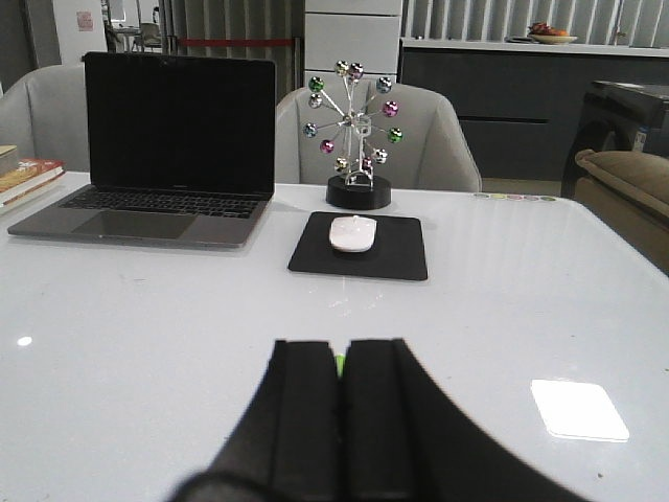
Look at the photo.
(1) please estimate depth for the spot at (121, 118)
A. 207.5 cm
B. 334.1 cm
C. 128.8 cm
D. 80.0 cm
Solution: D
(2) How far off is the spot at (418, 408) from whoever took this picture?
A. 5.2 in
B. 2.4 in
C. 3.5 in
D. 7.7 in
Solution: C
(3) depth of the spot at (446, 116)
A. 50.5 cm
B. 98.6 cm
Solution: B
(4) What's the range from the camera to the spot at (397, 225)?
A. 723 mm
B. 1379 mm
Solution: A
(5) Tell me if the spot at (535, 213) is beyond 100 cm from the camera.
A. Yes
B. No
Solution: B
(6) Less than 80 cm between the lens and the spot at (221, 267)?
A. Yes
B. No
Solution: A
